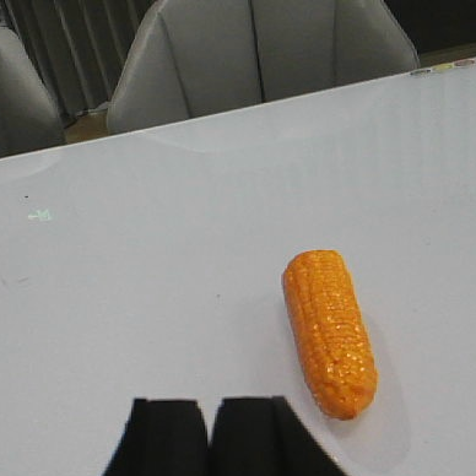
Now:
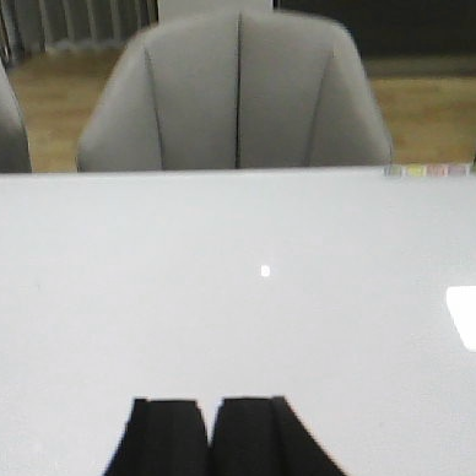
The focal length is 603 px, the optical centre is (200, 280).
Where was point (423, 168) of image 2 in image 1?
[451, 65]
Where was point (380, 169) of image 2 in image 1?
[407, 74]
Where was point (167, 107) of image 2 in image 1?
[187, 63]
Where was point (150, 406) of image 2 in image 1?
on the gripper
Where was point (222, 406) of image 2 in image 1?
on the gripper
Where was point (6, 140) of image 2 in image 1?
[43, 129]
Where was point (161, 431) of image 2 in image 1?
on the gripper
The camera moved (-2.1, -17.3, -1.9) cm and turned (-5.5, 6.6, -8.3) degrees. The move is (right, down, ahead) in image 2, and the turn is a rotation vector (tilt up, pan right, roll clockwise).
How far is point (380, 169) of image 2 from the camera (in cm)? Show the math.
Same point in image 1: (407, 74)
Lens distortion: small
Corrected for the turn = (407, 74) rotated by (5.5, -6.6, 8.3) degrees = (369, 43)
Parallax in y = 43 - 169 = -126 px
Pixels from centre = 43 - 280 = -237 px
Depth = (focal length * move down - pixels from centre * move ahead) / parallax = (603 * (-17.3) - (-237) * (-1.9)) / (-126) = (-10431.9 - 450.3) / (-126) = -10882.2 / (-126) = 86.4 cm
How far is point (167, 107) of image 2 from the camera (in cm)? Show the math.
Same point in image 1: (187, 63)
Lens distortion: small
Corrected for the turn = (187, 63) rotated by (5.5, -6.6, 8.3) degrees = (153, -11)
Parallax in y = -11 - 107 = -118 px
Pixels from centre = -11 - 280 = -291 px
Depth = (focal length * move down - pixels from centre * move ahead) / parallax = (603 * (-17.3) - (-291) * (-1.9)) / (-118) = (-10431.9 - 552.9) / (-118) = -10984.8 / (-118) = 93.1 cm
